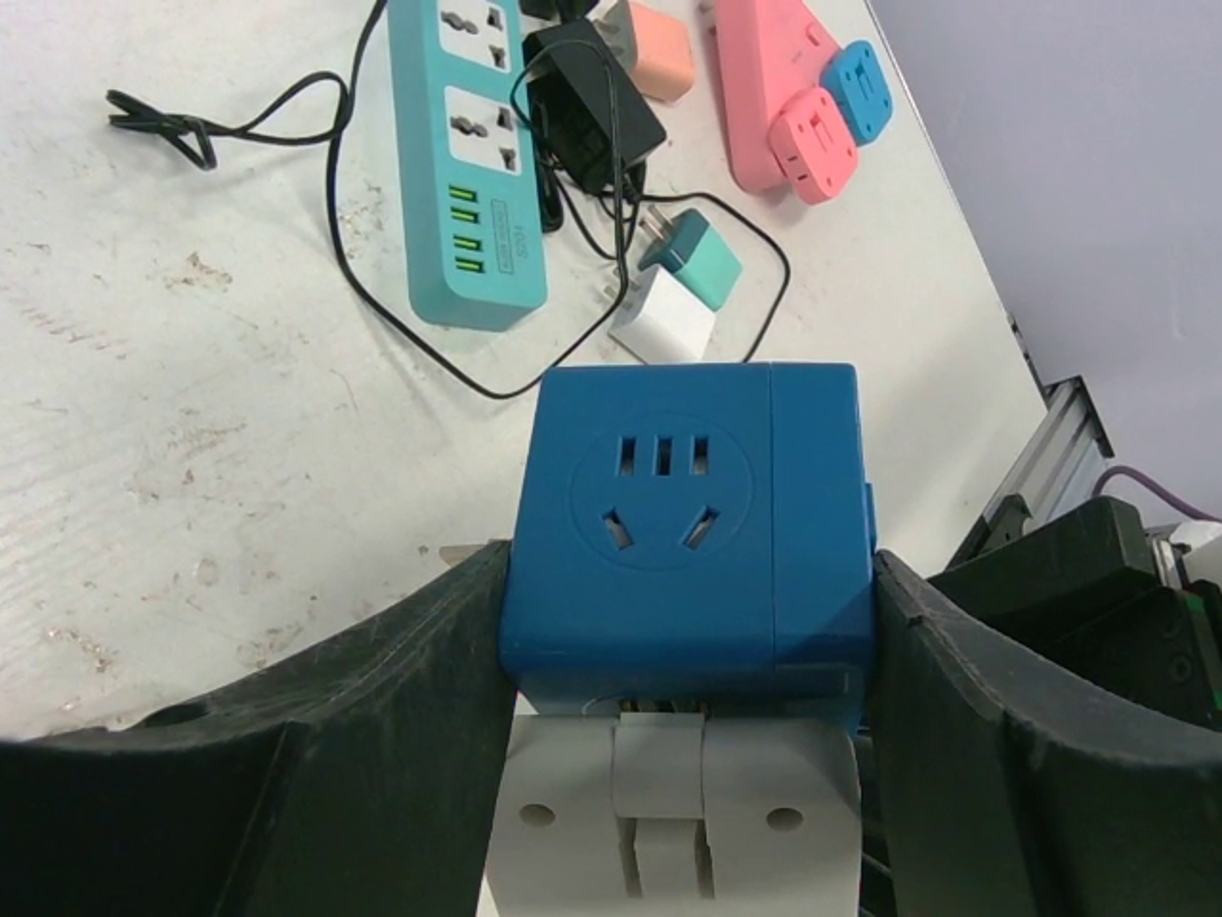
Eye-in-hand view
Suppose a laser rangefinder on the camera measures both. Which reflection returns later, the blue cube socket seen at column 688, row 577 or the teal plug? The teal plug
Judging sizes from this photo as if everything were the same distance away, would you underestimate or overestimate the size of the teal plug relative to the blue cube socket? Underestimate
